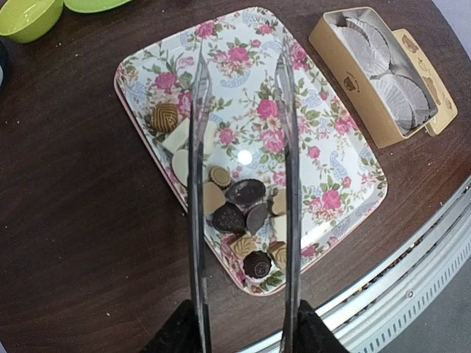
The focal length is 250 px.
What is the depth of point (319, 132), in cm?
27.5
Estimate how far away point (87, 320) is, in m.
0.211
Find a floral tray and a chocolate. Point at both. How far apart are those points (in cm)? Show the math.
Floral tray: pixel (342, 176), depth ≈ 27.4 cm
Chocolate: pixel (257, 262), depth ≈ 22.9 cm
Difference across the image ≈ 13.3 cm
Depth difference = 27.4 - 22.9 = 4.5 cm
Total distance = sqrt(difference across the image^2 + depth difference^2) = sqrt(13.3^2 + 4.5^2) = 14.0 cm
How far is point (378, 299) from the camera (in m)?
0.271
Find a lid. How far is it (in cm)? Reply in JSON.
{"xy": [447, 113], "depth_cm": 32.3}
